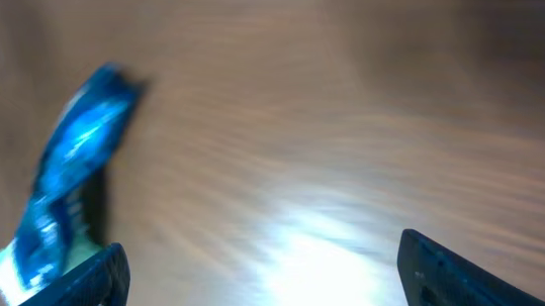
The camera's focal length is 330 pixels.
- which of the spot at pixel (105, 240) and the spot at pixel (155, 25) does the camera see from farther away
- The spot at pixel (105, 240)
- Does the camera see the spot at pixel (22, 282) from a shorter distance than the spot at pixel (306, 86)?
- No
- What depth would a depth sensor at the camera report for the spot at pixel (252, 164), in centimetres?
- 20.2 cm
